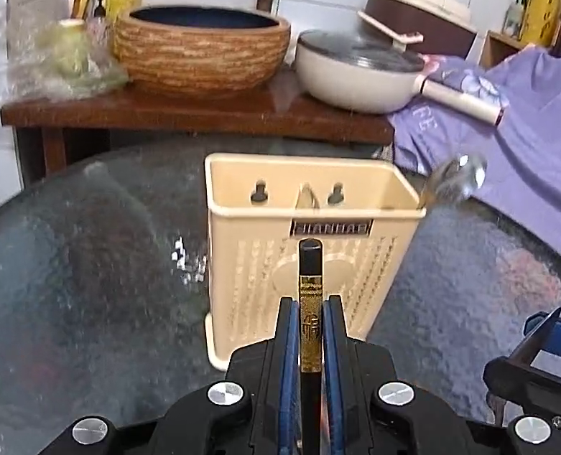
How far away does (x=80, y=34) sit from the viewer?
0.808m

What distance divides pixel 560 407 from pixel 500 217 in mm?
554

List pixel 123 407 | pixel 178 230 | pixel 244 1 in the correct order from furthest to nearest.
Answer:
pixel 244 1 > pixel 178 230 > pixel 123 407

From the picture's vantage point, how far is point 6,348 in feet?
1.031

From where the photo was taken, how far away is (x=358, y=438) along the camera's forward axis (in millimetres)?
72

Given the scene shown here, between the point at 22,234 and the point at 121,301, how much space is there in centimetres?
16.1

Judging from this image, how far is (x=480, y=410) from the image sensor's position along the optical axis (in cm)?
32.8

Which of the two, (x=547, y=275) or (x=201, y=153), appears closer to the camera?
(x=547, y=275)

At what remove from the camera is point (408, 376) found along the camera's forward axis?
357 millimetres

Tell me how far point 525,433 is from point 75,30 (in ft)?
3.312

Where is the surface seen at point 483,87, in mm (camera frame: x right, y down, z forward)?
(432, -297, 838)

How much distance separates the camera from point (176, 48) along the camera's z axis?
740mm

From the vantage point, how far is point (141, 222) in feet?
1.611

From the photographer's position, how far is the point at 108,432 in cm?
6.8

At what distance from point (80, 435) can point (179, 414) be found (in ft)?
0.063

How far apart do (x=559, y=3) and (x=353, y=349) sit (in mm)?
1384

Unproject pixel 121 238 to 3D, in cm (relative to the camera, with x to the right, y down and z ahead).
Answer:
(-17.5, 1.4, 46.3)

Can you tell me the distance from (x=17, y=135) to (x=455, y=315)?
34.42 inches

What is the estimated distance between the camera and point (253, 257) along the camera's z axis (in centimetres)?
27.6

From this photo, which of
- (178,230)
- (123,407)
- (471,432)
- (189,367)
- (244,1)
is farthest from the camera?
(244,1)

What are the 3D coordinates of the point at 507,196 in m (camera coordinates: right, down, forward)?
(0.456, -0.058, 0.804)

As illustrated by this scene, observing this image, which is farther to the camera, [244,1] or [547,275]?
[244,1]

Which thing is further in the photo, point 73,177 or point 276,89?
point 276,89
